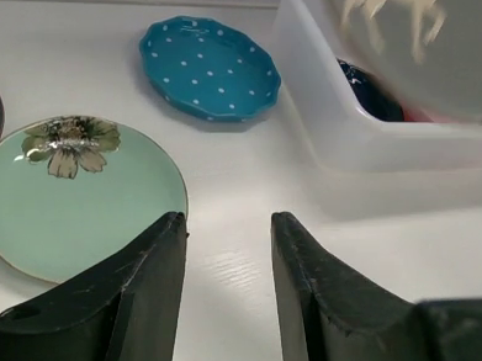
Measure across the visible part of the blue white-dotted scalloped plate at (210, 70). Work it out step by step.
True size ≈ 19.5 cm
Edges: (141, 40), (275, 99)
Size in pixels = √((275 − 141)² + (99 − 40)²) = 146 px
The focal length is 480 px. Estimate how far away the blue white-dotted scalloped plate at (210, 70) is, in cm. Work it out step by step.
Depth = focal length × true size ÷ size in pixels = 480 × 19.5 ÷ 146 = 64.1 cm
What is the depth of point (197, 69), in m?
0.661
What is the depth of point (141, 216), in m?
0.487
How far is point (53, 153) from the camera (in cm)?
49.6
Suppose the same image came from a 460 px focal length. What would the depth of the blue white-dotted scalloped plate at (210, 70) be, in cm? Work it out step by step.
Depth = focal length × true size ÷ size in pixels = 460 × 19.5 ÷ 146 = 61.4 cm
